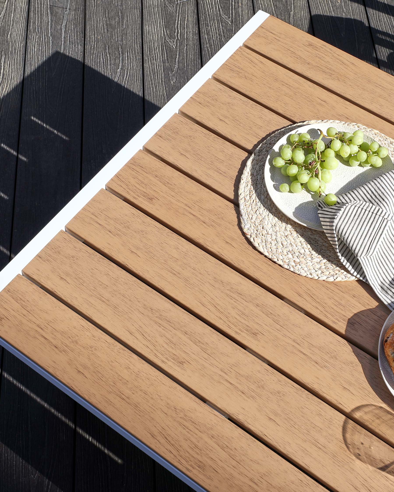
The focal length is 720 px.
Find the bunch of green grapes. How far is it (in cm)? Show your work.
Position in the image: (323, 159)
Edge pixels: (281, 170), (384, 147)
Size in pixels = √((384 - 281)² + (170 - 147)²) = 106 px
Physical size ≈ 18.0 cm
Depth = focal length × physical size / size in pixels = 720 × 18.0 / 106 = 122.3 cm
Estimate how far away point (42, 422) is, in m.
1.589
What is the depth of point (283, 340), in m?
1.144
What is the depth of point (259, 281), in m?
1.185
